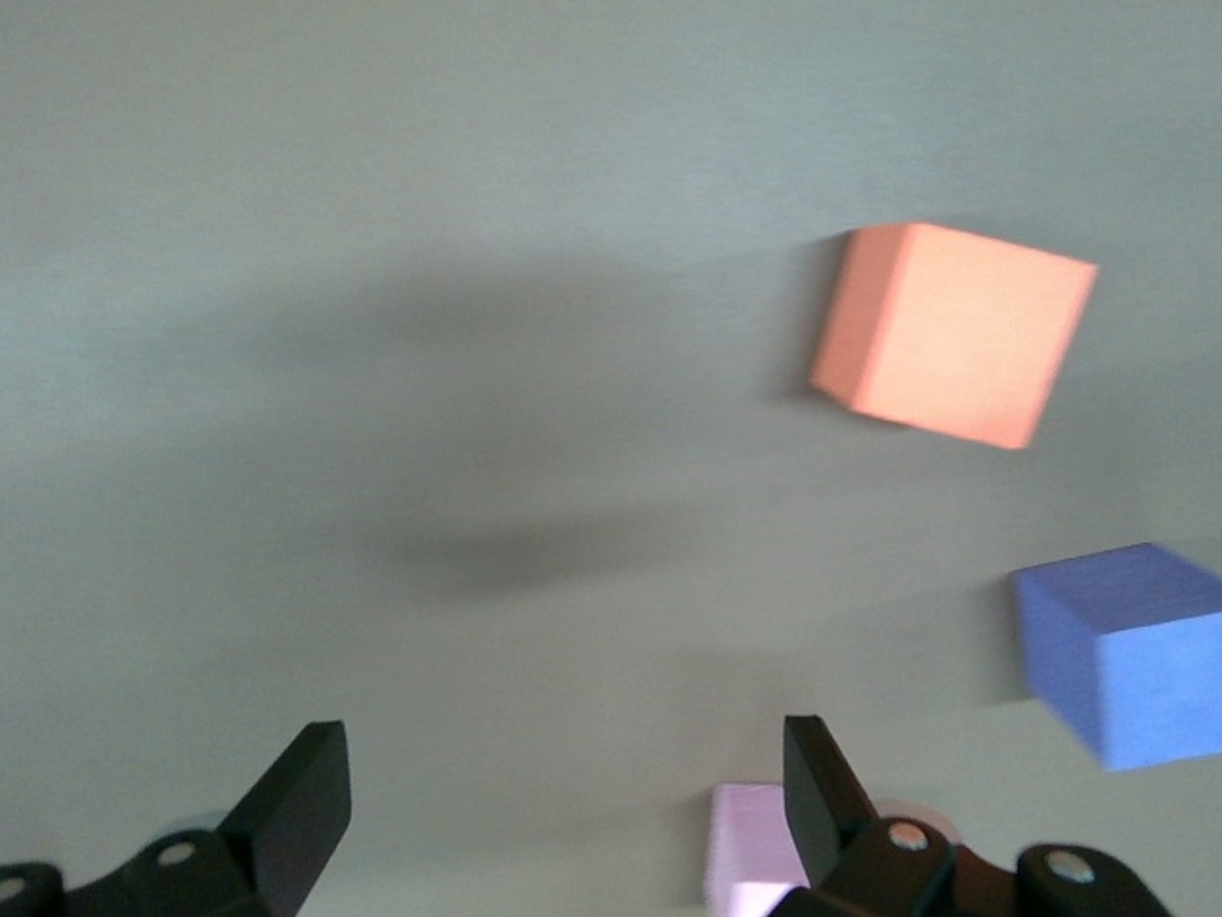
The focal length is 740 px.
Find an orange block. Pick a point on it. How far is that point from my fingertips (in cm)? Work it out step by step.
Where the fingertips would meet: pixel (567, 730), depth ~ 16.4 cm
Orange block: pixel (953, 331), depth ~ 25.0 cm
Forward = object depth - fingertip depth = 25.0 - 16.4 = 8.6 cm
Right of the fingertips ~ 12.6 cm
Down from the fingertips ~ -10.4 cm
Distance = sqrt(forward**2 + right**2 + down**2) = sqrt(8.6**2 + 12.6**2 + (-10.4)**2) = 18.5 cm
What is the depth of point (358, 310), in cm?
29.0
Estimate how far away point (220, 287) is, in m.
0.287
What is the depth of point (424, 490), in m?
0.309
